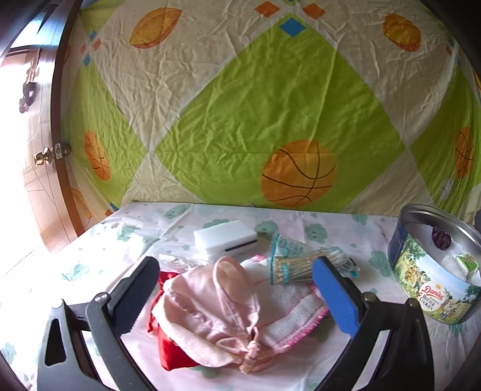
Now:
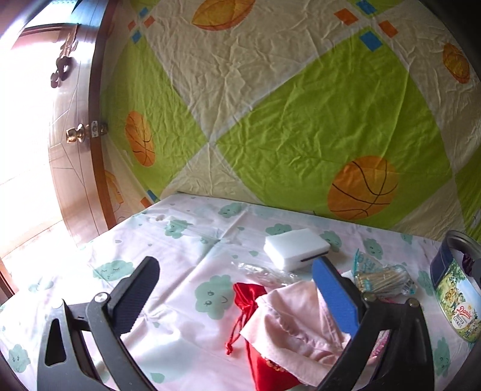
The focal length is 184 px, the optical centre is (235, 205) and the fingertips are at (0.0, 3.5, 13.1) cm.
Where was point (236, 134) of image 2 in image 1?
[169, 142]
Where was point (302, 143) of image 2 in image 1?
[226, 140]
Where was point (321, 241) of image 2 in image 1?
[248, 230]
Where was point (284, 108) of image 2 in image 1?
[206, 111]
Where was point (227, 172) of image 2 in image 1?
[167, 177]
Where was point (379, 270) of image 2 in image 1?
[308, 254]
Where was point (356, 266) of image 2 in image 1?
[275, 251]
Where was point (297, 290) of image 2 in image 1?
[198, 274]
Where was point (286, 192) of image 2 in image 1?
[221, 188]
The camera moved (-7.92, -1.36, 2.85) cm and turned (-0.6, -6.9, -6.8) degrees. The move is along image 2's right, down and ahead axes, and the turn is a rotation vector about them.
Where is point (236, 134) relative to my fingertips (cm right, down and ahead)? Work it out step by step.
In image 1: (169, 142)
Lens distortion: too large to triangulate
Estimated depth ≈ 32.9 cm
Right of the camera ≈ 0.3 cm
Down from the camera ≈ -13.3 cm
Offset = (right, down, depth) − fingertips = (0.3, -13.3, 32.9) − (0.0, 3.5, 13.1) = (0.3, -16.8, 19.8) cm
Would the fingertips close on that exact spot? no
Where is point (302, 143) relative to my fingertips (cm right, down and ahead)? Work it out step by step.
In image 1: (226, 140)
Lens distortion: too large to triangulate
Estimated depth ≈ 29.0 cm
Right of the camera ≈ 11.6 cm
Down from the camera ≈ -10.6 cm
Offset = (right, down, depth) − fingertips = (11.6, -10.6, 29.0) − (0.0, 3.5, 13.1) = (11.6, -14.1, 15.9) cm
Would the fingertips close on that exact spot? no
